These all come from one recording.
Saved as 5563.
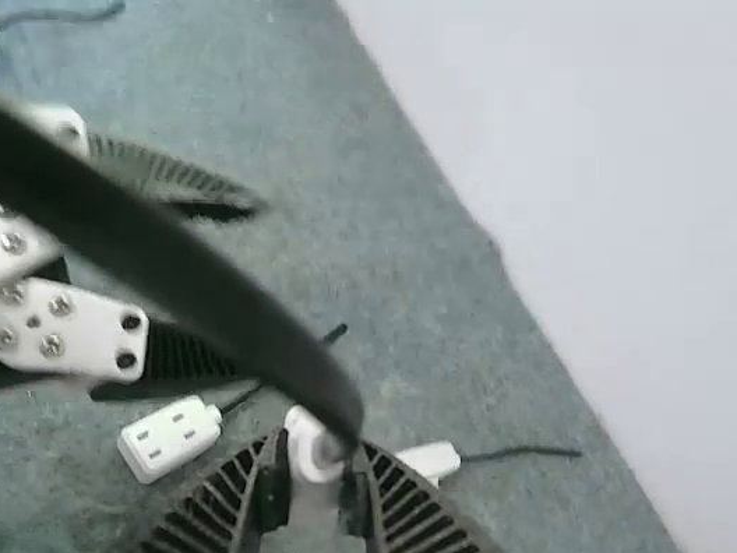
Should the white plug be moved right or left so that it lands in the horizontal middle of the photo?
right
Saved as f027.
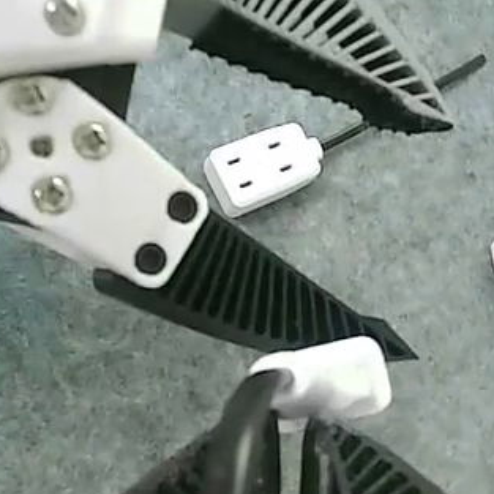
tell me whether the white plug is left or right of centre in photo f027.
right
